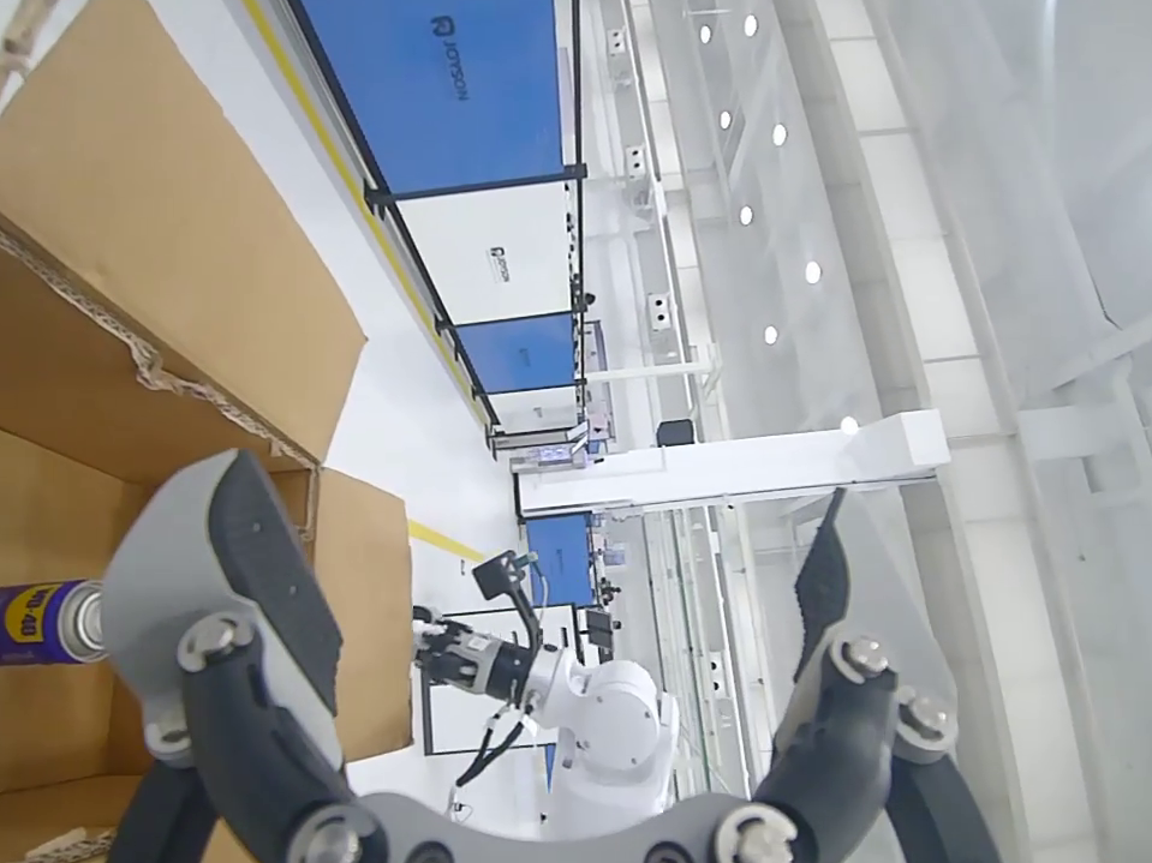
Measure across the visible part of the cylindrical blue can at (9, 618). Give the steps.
Real size ≈ 4.2 cm
Opposite edges: (7, 586), (14, 666)
Size in the image = sqrt((14 - 7)^2 + (666 - 586)^2) = 80 px
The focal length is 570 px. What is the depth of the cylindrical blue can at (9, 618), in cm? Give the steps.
Depth = focal length * real size / size in the image = 570 * 4.2 / 80 = 29.9 cm
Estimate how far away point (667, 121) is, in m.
8.325
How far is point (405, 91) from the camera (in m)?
2.439
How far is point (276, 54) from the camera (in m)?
2.082
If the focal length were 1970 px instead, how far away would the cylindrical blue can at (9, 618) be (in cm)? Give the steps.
Depth = focal length * real size / size in the image = 1970 * 4.2 / 80 = 103.4 cm
